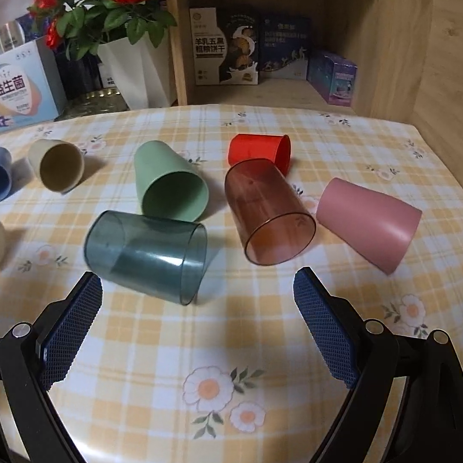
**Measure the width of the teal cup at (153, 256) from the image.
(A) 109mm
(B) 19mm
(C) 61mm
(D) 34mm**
C

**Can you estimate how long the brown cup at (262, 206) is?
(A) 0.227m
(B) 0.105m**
B

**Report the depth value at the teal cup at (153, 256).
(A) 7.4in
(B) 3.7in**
A

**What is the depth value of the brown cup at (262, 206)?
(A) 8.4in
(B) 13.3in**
A

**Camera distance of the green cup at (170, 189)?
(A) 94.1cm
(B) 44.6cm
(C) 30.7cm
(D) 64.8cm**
C

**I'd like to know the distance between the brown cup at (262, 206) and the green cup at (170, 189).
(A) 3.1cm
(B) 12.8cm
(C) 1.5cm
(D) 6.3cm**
B

